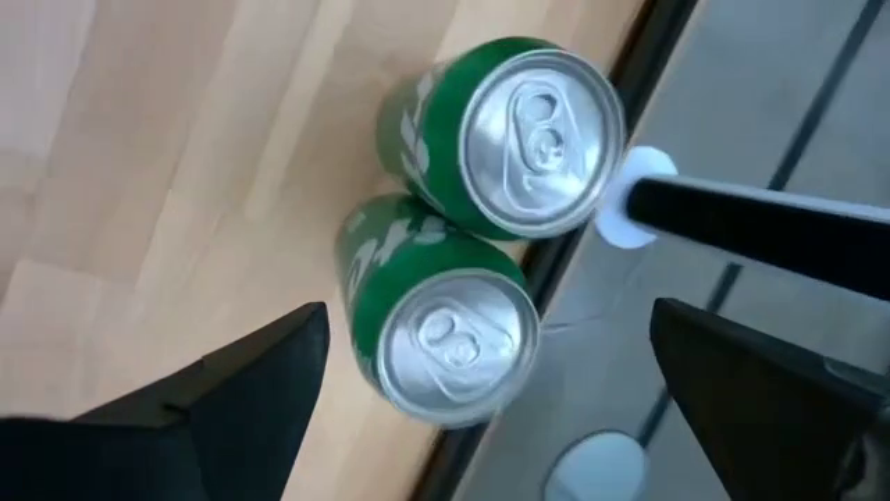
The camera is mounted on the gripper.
You're trying to reach the green Sprite can @ column 440, row 311. Move left or right?
a. right
b. left
b.
Robot self-check: advance 5.5 centimeters in gripper direction; still short of the green Sprite can @ column 440, row 311?
a. Yes
b. No
b.
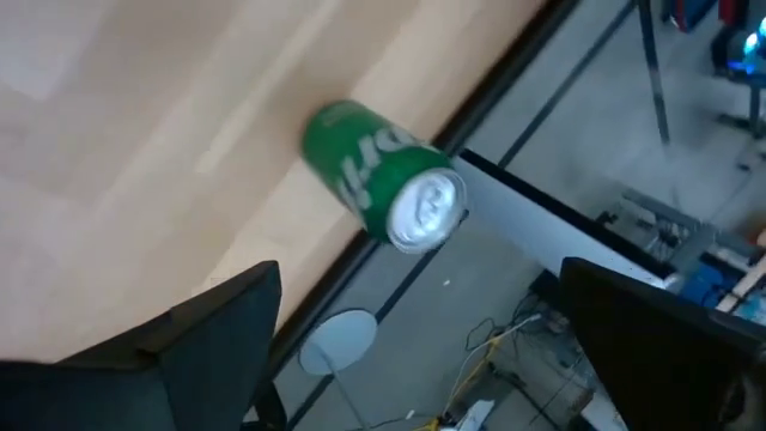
Robot self-check: advance 20 centimeters in gripper direction; still short of the green Sprite can?
a. No
b. Yes
a.
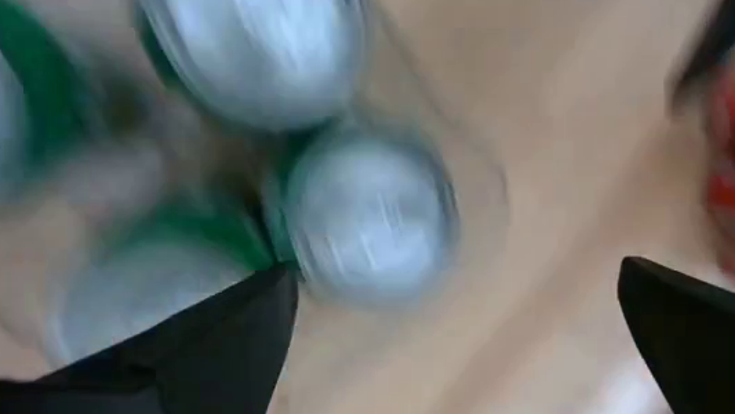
Robot self-check: advance 1.4 centimeters in gripper direction; still short of the green Sprite can @ column 253, row 24?
a. Yes
b. No
a.
